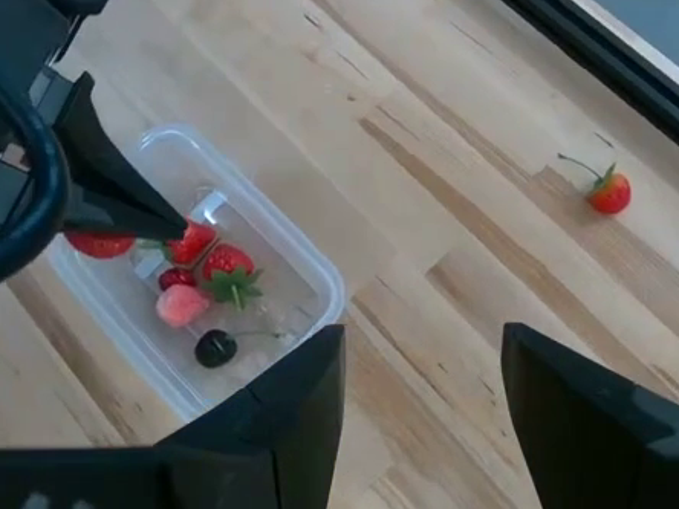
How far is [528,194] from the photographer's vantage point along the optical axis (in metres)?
0.330

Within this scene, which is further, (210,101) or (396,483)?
(210,101)

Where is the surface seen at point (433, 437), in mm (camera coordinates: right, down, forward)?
(61, 118, 311)

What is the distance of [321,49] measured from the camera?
0.380 m

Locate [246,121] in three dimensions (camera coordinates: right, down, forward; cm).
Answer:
(-6.8, -10.0, 37.9)

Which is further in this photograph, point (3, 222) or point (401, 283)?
point (401, 283)

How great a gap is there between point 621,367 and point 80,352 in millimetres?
369

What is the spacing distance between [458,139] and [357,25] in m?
0.122

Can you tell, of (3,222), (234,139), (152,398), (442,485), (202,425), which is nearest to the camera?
(202,425)

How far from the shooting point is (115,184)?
0.751 feet

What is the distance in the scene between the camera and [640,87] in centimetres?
31.1

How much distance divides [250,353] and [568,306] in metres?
0.215

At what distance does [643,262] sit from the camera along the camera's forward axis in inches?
12.11

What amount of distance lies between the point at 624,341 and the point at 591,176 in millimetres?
113

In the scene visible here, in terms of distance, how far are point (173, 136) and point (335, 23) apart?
0.508 feet

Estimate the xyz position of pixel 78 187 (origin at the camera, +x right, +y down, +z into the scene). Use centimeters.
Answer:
(-10.8, -2.8, 21.6)

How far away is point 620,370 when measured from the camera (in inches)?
11.74

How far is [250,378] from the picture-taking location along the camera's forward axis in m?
0.338

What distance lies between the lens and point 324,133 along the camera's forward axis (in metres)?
0.366

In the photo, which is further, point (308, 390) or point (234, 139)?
point (234, 139)

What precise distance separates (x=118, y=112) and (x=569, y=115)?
1.114 feet

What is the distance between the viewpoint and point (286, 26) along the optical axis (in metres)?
0.389

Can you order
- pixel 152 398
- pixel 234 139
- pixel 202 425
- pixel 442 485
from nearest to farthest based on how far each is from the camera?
pixel 202 425 → pixel 442 485 → pixel 152 398 → pixel 234 139
